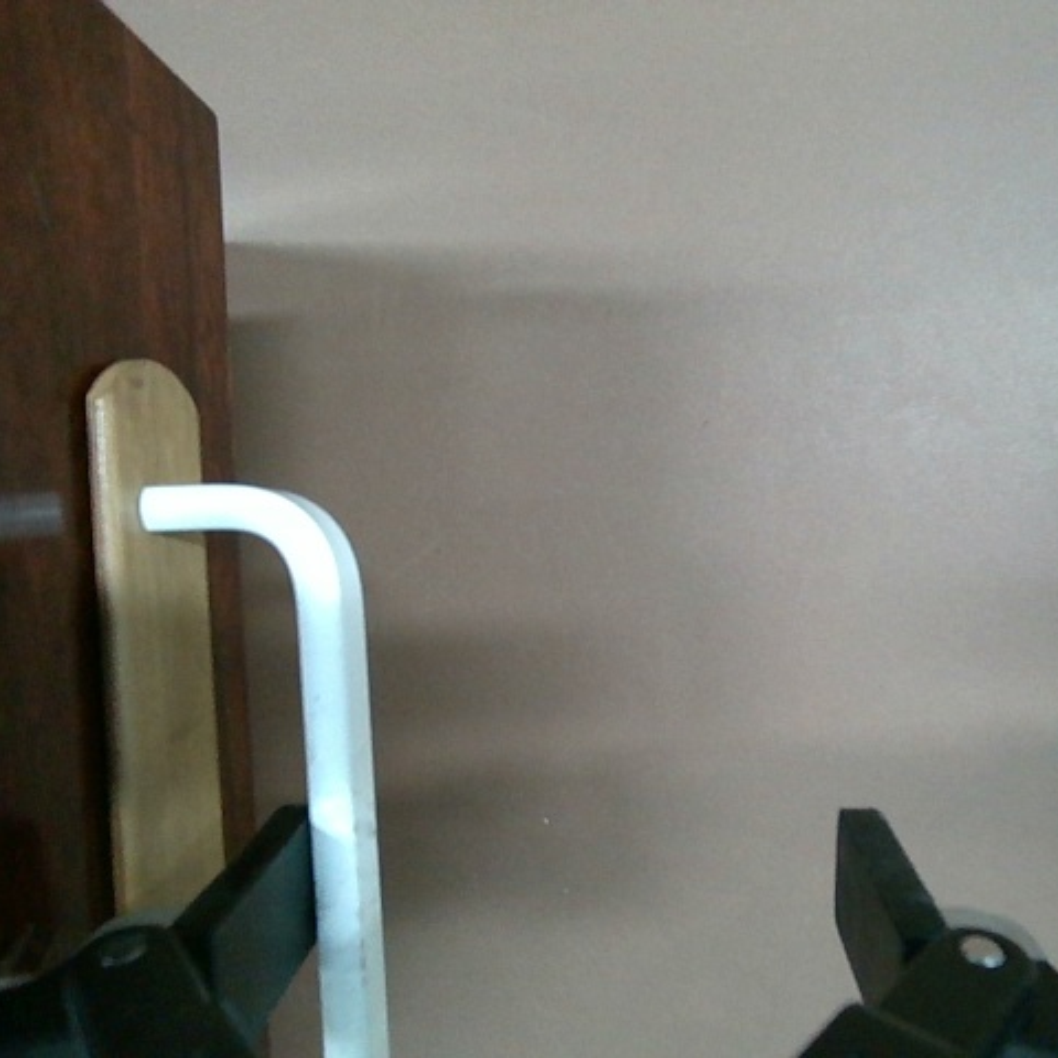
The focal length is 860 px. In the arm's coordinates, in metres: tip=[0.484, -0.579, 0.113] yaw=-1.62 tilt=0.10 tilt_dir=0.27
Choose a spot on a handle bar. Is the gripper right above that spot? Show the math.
Handle bar: at (340, 728)
Going straight down, the gripper lands at: (621, 726)
Gap right in the image ≈ -0.037 m
Gap up in the image ≈ 0.032 m
Image right, in the arm's axes = (cos(yaw), sin(yaw)) = (cos(-1.62), sin(-1.62)) = (-0.049, -0.999)
Image up, in the arm's axes = (-sin(yaw), cos(yaw)) = (0.999, -0.049)
Move = gap right × image right + gap up × image up = -0.037 × (-0.049, -0.999) + 0.032 × (0.999, -0.049) = (0.034, 0.035) m
Goal = tip + move = (0.484, -0.579) + (0.034, 0.035) = (0.518, -0.544) m
Distance to move = √(0.034² + 0.035²) = 0.049 m
Lined up (within 0.02 m)? 0.049 ≥ 0.02, so no
